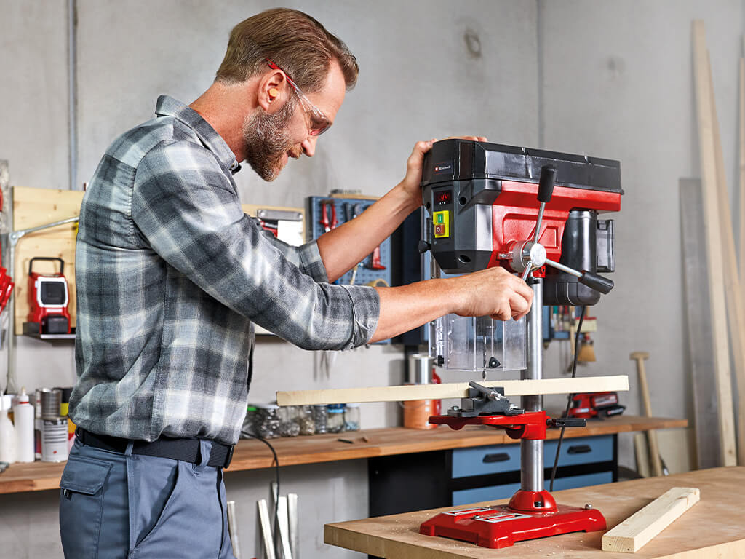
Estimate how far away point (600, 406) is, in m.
4.031
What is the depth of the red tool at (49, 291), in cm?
310.2
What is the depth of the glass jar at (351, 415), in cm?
382.6
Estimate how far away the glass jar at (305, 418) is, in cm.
364.5
